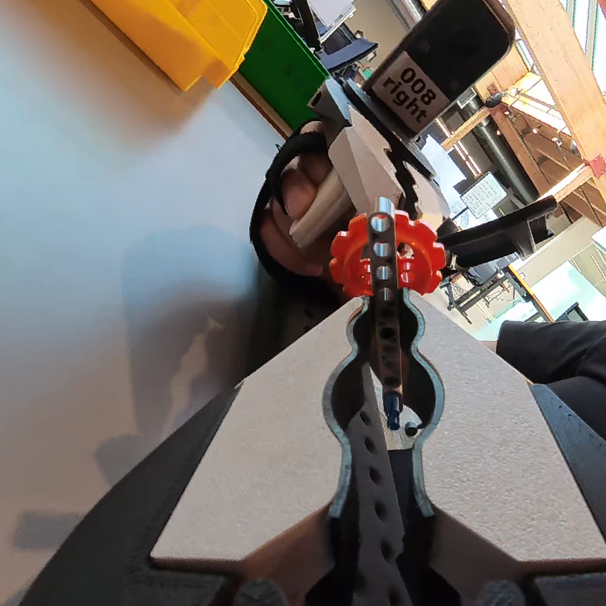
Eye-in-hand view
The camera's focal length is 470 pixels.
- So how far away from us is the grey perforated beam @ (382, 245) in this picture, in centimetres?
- About 13.2 cm.
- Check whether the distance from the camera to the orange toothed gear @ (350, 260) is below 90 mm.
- No
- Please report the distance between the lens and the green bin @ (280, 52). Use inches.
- Roughly 31.9 in from the viewpoint.
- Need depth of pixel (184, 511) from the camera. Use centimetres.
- It's roughly 7.3 cm from the lens.
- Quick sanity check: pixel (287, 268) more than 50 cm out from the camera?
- No
